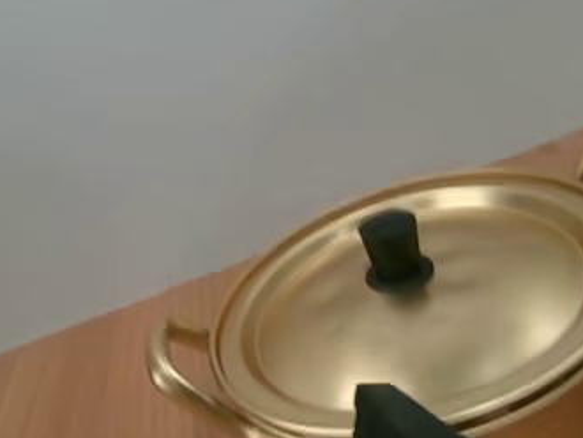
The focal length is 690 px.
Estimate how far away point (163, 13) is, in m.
0.429
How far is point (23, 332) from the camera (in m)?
0.528
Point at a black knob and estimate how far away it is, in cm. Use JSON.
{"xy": [400, 269], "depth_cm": 26.7}
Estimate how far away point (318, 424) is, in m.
0.225
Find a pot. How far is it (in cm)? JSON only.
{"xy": [486, 288], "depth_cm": 25.2}
